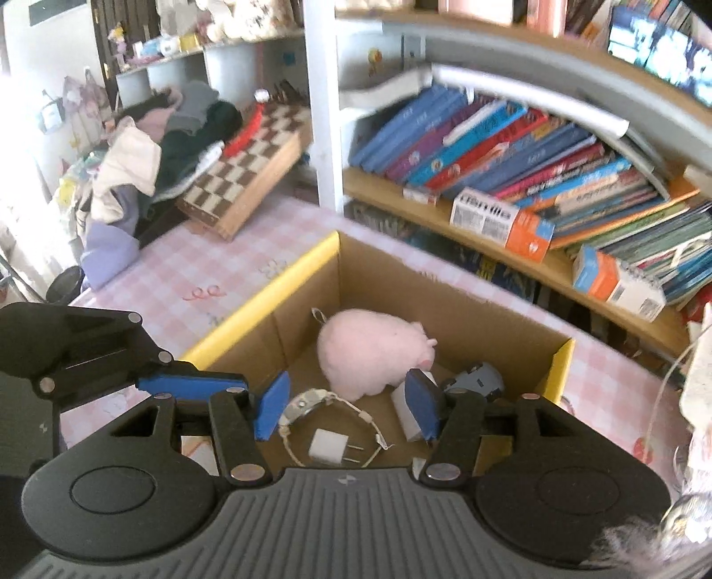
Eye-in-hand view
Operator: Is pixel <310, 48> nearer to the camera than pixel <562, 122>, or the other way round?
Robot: pixel <562, 122>
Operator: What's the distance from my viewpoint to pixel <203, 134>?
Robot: approximately 563 mm
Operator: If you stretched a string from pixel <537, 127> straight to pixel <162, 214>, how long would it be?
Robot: approximately 614 mm
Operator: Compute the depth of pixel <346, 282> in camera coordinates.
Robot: approximately 346 mm
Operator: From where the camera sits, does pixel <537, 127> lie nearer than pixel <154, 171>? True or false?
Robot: true
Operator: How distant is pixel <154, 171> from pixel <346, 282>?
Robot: approximately 425 mm
